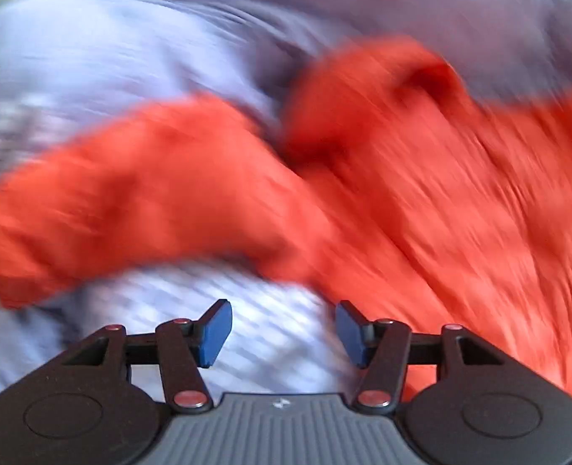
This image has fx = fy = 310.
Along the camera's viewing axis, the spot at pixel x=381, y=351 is 3.2 inches out.
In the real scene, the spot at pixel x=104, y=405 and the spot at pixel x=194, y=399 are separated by 0.8 inches, point to point.
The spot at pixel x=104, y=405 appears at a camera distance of 2.1 inches.
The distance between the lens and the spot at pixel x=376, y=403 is 2.3 inches.
